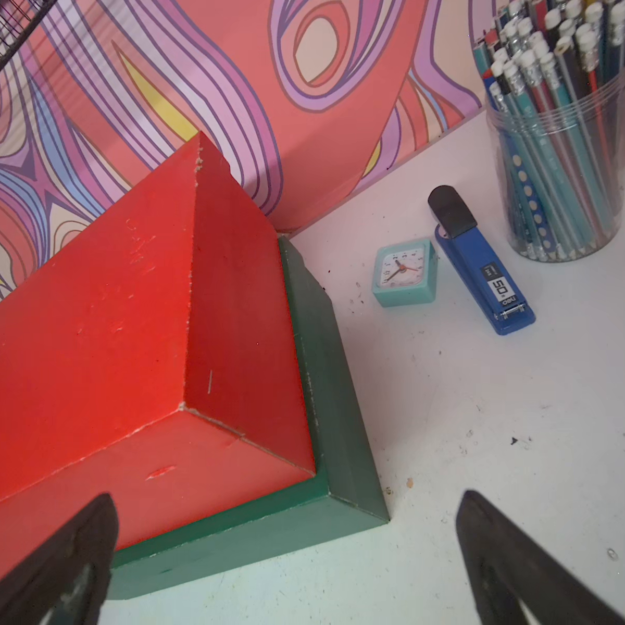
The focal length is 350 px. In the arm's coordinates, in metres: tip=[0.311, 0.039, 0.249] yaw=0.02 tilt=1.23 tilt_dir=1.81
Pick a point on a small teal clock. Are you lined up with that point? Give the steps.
Small teal clock: pixel (404, 272)
Going straight down, the gripper lands at: (467, 589)
Gap right in the picture ≈ 0.019 m (measured parallel to the ground, though from here the point appears left of the landing spot)
Gap up in the picture ≈ 0.261 m
Picture right, in the arm's axes = (cos(yaw), sin(yaw)) = (cos(0.02), sin(0.02)) = (1.000, 0.020)
Picture up, in the arm's axes = (-sin(yaw), cos(yaw)) = (-0.020, 1.000)
Move = gap right × picture right + gap up × picture up = 0.019 × (1.000, 0.020) + 0.261 × (-0.020, 1.000) = (0.014, 0.261) m
Target = tip + move = (0.311, 0.039) + (0.014, 0.261) = (0.325, 0.300) m
Distance to move = √(0.014² + 0.261²) = 0.261 m
Lined up (within 0.02 m)? 0.261 ≥ 0.02, so no
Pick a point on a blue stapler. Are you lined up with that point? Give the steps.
Blue stapler: pixel (478, 269)
Going straight down, the gripper lands at: (467, 589)
Gap right in the picture ≈ 0.084 m
Gap up in the picture ≈ 0.214 m
Picture right, in the arm's axes = (cos(yaw), sin(yaw)) = (cos(0.02), sin(0.02)) = (1.000, 0.020)
Picture up, in the arm's axes = (-sin(yaw), cos(yaw)) = (-0.020, 1.000)
Move = gap right × picture right + gap up × picture up = 0.084 × (1.000, 0.020) + 0.214 × (-0.020, 1.000) = (0.080, 0.216) m
Target = tip + move = (0.311, 0.039) + (0.080, 0.216) = (0.391, 0.255) m
Distance to move = √(0.080² + 0.216²) = 0.230 m
Lined up (within 0.02 m)? 0.230 ≥ 0.02, so no
